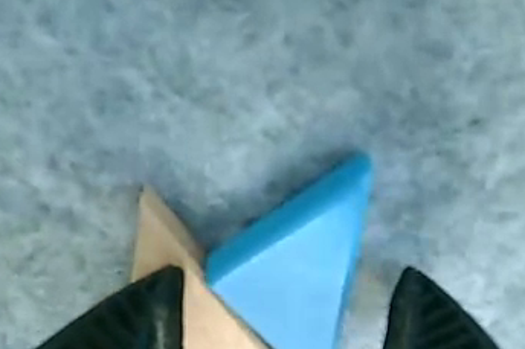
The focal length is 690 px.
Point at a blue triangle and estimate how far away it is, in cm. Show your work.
Pixel: (296, 259)
Edge pixels: (217, 247), (353, 274)
Span in pixels = √((353 − 217)² + (274 − 247)²) = 139 px
True span ≈ 2.4 cm
Distance from the camera = focal length × true span / span in pixels = 690 × 2.4 / 139 = 11.9 cm
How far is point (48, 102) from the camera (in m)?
0.114
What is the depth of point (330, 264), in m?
0.112
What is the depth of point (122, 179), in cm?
12.0
